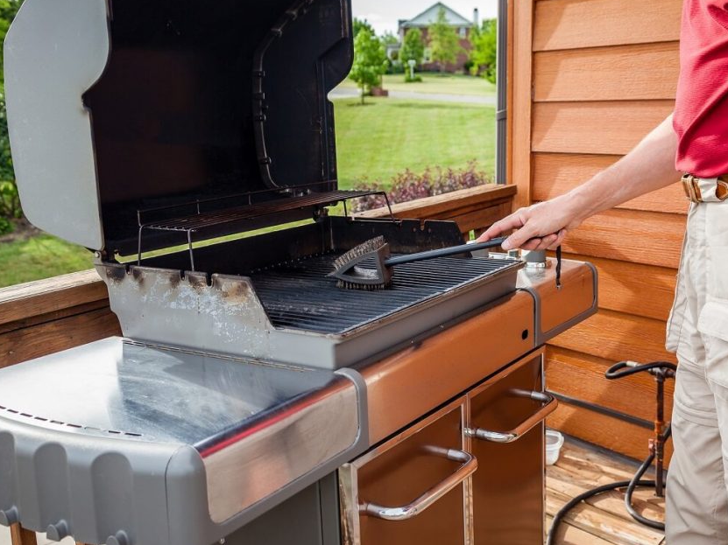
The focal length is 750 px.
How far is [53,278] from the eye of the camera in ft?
5.10

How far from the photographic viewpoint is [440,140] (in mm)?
7438

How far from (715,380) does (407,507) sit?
68 centimetres

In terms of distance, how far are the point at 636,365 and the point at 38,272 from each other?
16.6ft

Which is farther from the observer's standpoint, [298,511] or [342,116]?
[342,116]

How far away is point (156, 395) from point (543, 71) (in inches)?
82.1

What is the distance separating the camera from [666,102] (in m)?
2.35

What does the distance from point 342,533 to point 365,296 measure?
397 millimetres

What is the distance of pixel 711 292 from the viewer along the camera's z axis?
1.39 meters

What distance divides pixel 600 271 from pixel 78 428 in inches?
83.7

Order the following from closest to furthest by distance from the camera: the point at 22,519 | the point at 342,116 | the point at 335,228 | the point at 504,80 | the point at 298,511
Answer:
the point at 22,519
the point at 298,511
the point at 335,228
the point at 504,80
the point at 342,116

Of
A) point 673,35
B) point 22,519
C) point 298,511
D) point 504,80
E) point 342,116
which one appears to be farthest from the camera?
point 342,116

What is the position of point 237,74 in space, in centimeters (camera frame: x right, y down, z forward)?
(-26, -41, 159)

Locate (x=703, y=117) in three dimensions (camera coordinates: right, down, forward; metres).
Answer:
(0.62, -0.28, 1.35)

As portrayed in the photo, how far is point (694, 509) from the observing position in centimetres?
167

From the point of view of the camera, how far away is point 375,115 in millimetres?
6889

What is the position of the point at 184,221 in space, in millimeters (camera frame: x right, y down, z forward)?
(-309, -88, 1318)

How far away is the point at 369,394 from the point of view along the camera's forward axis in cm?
105

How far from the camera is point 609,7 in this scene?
2.43 m

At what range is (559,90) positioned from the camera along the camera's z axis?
2.63m

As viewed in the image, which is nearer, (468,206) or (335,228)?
(335,228)

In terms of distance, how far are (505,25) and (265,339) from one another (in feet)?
6.70

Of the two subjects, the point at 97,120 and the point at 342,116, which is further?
the point at 342,116
